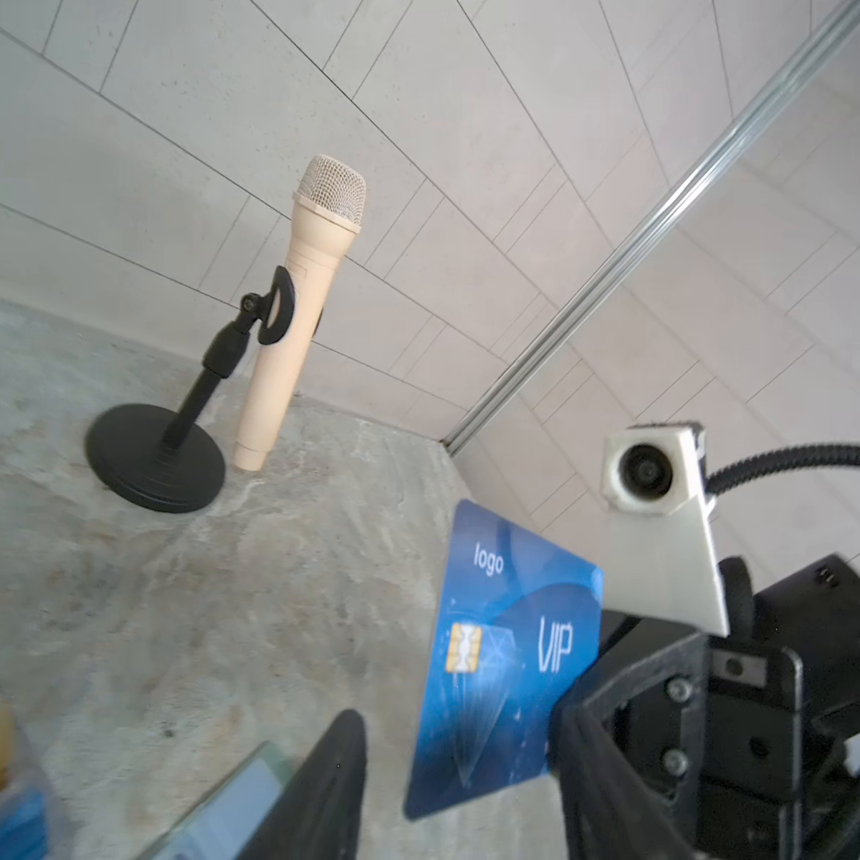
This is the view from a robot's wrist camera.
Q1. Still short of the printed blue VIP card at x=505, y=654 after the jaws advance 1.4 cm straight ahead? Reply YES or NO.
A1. YES.

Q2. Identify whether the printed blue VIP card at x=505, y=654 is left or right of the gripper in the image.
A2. Right.

